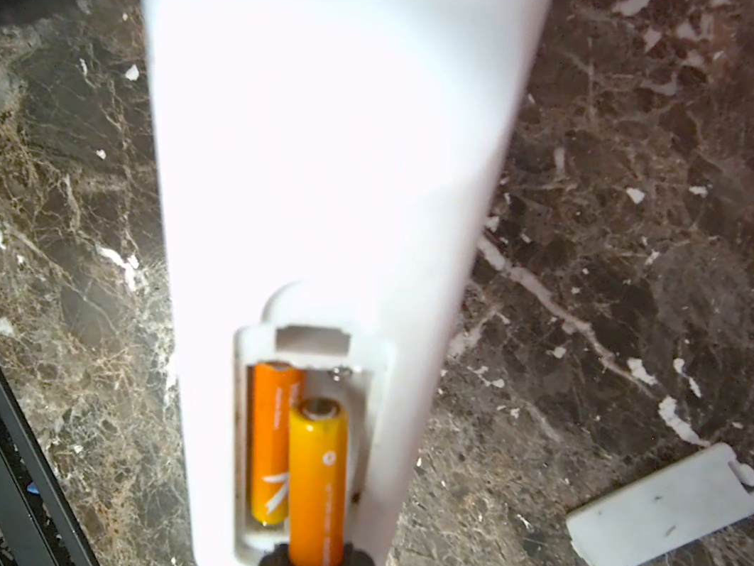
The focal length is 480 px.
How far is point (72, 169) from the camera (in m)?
0.224
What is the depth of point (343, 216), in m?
0.066
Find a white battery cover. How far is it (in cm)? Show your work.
Location: (665, 507)
Opposite edges: (649, 475), (681, 546)
Size in the image = √((681 − 649)² + (546 − 475)²) = 78 px
Physical size ≈ 2.6 cm
Distance = focal length × physical size / size in the image = 480 × 2.6 / 78 = 16.0 cm
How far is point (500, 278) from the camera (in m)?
0.186
